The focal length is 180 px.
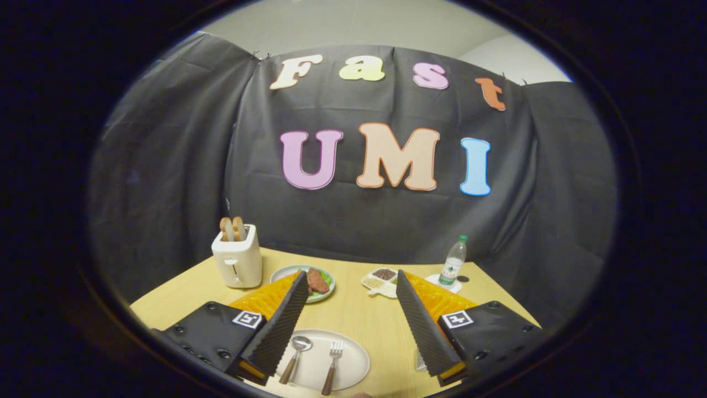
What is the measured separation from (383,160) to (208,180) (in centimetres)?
87.4

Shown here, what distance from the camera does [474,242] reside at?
69.4cm

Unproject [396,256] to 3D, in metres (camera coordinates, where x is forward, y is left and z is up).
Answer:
(0.786, -0.183, -0.265)

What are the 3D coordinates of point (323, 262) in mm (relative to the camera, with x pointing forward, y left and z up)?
(683, 131, -259)

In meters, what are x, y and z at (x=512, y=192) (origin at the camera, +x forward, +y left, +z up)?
(0.611, -0.726, 0.076)

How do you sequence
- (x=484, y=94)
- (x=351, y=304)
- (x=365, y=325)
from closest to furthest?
(x=365, y=325) → (x=351, y=304) → (x=484, y=94)

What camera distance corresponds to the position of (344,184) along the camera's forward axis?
74.9 cm

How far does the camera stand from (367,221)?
770mm

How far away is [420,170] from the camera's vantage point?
71.1 cm

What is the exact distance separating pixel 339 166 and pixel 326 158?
7.1 cm

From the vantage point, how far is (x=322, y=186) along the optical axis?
2.490ft

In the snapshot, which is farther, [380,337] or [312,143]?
[312,143]

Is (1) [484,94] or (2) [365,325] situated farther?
(1) [484,94]

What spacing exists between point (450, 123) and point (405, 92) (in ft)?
0.86

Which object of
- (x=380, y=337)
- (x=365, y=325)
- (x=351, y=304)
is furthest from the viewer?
(x=351, y=304)

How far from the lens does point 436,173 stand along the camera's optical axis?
0.70 m

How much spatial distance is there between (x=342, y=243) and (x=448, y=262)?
1.523 feet

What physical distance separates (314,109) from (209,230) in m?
0.89

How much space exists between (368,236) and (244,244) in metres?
0.51

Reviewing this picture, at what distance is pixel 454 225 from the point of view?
2.381ft

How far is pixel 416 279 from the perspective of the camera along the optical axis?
0.398 feet

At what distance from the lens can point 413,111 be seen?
66.4 cm
